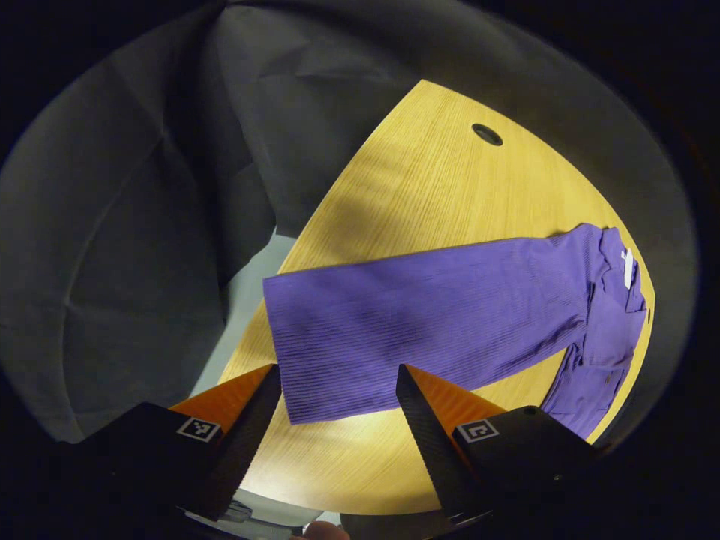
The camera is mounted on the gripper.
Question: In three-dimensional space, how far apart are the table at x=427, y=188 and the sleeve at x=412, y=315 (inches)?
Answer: 5.9in.

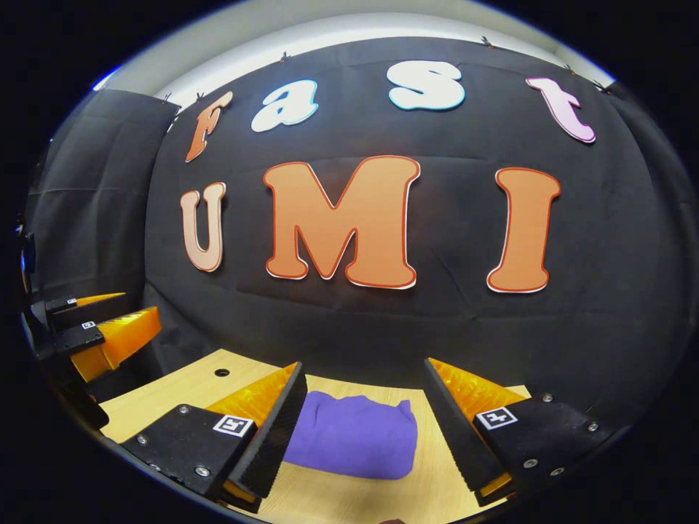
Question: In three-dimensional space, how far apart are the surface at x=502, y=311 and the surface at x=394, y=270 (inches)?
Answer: 5.9in.

